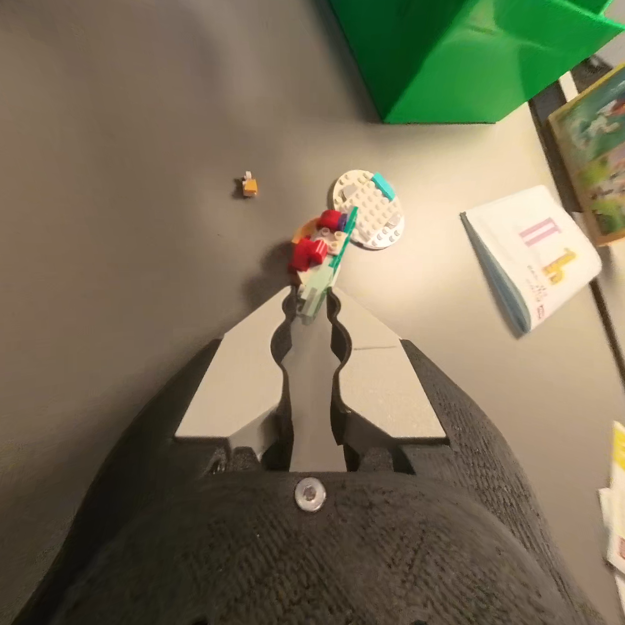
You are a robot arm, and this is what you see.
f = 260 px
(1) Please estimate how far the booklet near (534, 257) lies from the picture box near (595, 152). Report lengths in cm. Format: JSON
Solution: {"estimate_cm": 21.2}
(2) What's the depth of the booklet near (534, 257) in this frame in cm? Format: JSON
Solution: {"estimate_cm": 25.7}
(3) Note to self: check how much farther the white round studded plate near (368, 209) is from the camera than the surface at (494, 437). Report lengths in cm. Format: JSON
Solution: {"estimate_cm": 13.1}
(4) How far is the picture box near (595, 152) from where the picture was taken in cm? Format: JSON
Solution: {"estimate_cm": 32.8}
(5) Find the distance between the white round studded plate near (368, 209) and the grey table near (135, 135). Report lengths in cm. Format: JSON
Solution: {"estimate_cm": 15.1}
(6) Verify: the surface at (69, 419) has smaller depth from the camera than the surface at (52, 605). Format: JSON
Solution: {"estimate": false}
